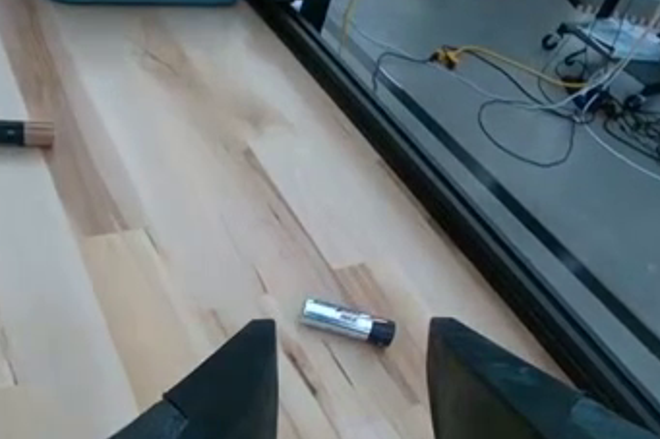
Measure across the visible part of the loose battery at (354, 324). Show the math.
True size ≈ 5.0 cm
Edges: (302, 309), (393, 335)
Size in pixels = √((393 - 302)² + (335 - 309)²) = 95 px
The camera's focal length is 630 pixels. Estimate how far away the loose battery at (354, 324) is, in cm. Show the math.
Distance = focal length × true size / size in pixels = 630 × 5.0 / 95 = 33.2 cm
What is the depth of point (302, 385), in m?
0.300
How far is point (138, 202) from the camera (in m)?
0.359
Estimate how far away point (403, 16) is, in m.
2.880
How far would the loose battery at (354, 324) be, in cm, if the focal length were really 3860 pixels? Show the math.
Distance = focal length × true size / size in pixels = 3860 × 5.0 / 95 = 203.2 cm
